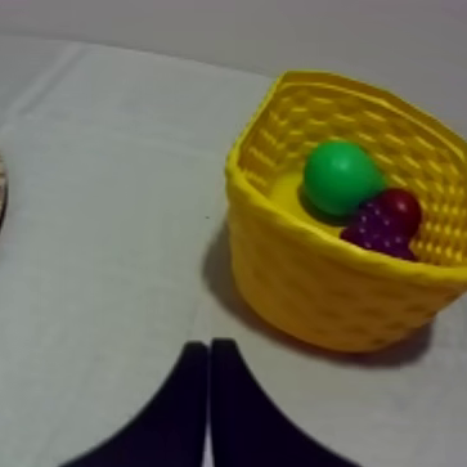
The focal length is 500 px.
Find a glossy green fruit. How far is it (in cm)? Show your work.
Location: (342, 182)
Opposite edges: (317, 146), (358, 205)
Span in pixels = √((358 − 317)² + (205 − 146)²) = 72 px
True span ≈ 6.1 cm
Depth = focal length × true span / span in pixels = 500 × 6.1 / 72 = 42.4 cm
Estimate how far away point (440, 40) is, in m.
0.569
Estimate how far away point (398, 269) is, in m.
0.254
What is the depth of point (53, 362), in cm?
28.9
